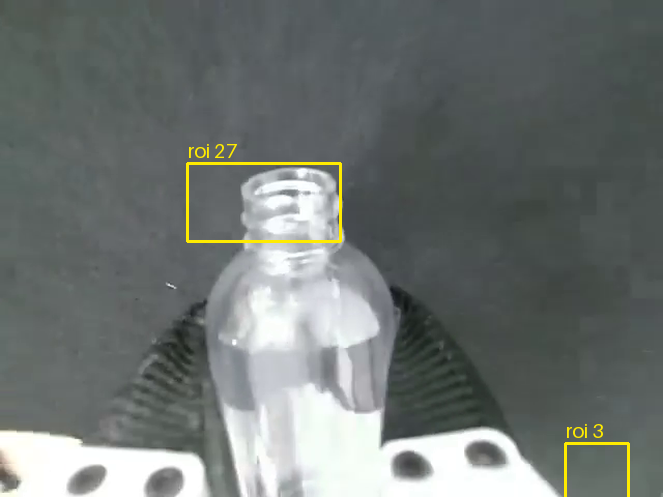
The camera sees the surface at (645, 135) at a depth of 5.2 in.
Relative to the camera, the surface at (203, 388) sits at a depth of 3.9 in.
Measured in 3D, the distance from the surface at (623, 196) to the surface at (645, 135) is 0.7 in.
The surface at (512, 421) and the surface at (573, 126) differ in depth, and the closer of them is the surface at (573, 126).
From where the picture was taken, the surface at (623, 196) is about 5.5 in away.
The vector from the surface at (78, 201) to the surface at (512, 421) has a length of 6.9 in.
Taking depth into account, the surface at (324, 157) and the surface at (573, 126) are 2.7 in apart.
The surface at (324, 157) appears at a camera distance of 5.5 in.
